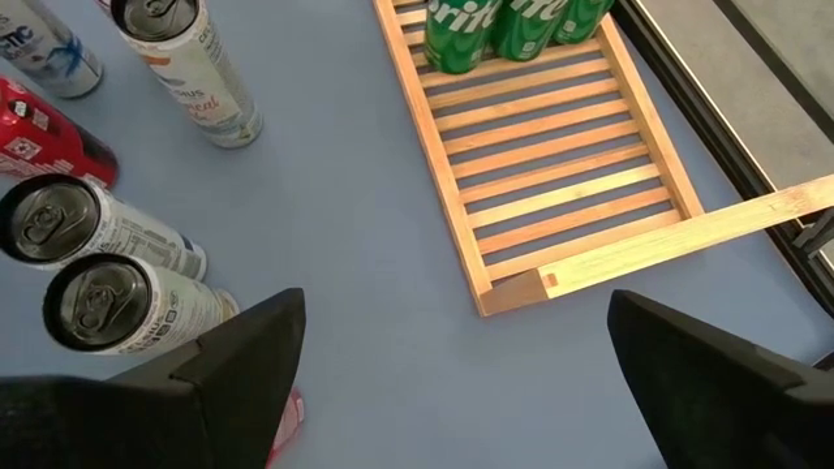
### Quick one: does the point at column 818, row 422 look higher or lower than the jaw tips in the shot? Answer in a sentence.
The point at column 818, row 422 is lower in the shot.

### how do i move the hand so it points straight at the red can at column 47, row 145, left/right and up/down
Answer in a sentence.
Lining up the fingers on the red can at column 47, row 145 means moving them 29.5 cm to the left and 0.9 cm up.

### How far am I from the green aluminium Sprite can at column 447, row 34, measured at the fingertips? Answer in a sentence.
The distance from the fingertips to the green aluminium Sprite can at column 447, row 34 is 37.1 cm.

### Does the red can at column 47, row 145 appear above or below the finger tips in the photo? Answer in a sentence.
The red can at column 47, row 145 appears above the finger tips in the photo.

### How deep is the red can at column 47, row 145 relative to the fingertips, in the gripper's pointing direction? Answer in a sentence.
The forward distance from the fingertips along the approach axis to the red can at column 47, row 145 is 22.3 cm.

